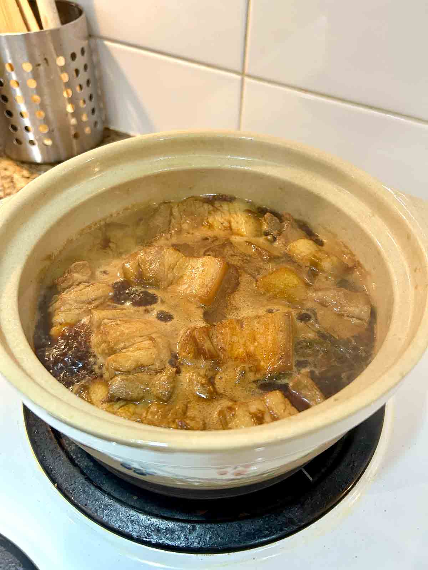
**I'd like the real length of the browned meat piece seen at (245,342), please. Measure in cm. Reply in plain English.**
My estimate is 6.6 cm.

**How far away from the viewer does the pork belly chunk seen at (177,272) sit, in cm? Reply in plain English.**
About 44.3 cm from the camera.

